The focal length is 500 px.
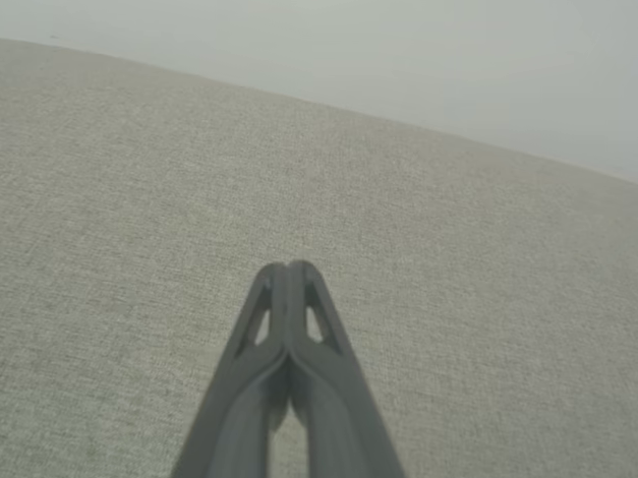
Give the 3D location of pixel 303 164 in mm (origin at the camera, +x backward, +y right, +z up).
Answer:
(-372, -11, 56)

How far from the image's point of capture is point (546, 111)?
26.42 inches

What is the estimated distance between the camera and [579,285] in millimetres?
319

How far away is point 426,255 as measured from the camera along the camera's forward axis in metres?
0.310

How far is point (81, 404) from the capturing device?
0.638ft

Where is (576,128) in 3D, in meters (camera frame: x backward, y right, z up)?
(-0.680, 0.351, 0.151)

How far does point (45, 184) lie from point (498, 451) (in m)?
0.277

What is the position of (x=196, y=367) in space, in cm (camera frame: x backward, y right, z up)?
(-21.7, -5.3, -5.6)

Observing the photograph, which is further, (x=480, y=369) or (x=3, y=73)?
(x=3, y=73)

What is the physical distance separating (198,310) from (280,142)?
0.629 feet

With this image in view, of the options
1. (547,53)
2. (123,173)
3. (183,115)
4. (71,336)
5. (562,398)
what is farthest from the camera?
(547,53)

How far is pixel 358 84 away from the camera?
2.228 feet

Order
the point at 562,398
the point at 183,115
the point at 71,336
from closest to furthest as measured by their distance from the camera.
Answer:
the point at 71,336 < the point at 562,398 < the point at 183,115

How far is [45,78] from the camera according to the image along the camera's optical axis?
409 millimetres

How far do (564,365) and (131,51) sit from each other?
666 mm

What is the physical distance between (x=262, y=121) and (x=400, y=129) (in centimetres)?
13.5

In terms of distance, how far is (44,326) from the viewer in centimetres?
21.5

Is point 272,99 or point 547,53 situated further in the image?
point 547,53

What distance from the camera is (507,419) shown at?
231 mm

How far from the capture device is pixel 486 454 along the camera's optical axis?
217 mm

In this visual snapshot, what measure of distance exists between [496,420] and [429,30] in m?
0.533

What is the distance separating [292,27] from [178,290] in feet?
1.648

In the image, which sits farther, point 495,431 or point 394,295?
point 394,295
